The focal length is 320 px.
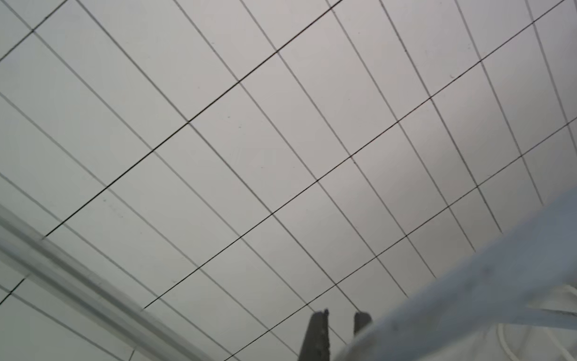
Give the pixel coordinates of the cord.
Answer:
[555, 216]

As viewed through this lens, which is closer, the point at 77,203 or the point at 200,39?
the point at 200,39

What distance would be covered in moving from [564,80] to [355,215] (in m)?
0.336

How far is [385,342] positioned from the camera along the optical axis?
0.070m

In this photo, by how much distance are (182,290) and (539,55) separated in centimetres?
57.2

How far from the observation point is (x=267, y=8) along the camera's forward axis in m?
0.333

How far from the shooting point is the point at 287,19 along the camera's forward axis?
338 millimetres

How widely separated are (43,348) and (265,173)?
308 millimetres

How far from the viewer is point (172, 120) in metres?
0.385

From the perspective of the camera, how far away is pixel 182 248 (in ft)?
1.519

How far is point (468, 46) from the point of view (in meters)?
0.352

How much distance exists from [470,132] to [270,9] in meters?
0.300

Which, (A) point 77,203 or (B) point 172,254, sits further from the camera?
(B) point 172,254

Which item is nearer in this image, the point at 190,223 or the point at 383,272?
the point at 190,223

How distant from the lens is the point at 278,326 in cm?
53.6

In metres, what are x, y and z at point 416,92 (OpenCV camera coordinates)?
(0.165, -0.105, 0.376)

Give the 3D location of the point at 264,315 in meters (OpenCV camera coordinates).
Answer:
(-0.032, 0.192, 0.523)

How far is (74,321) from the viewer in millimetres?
464
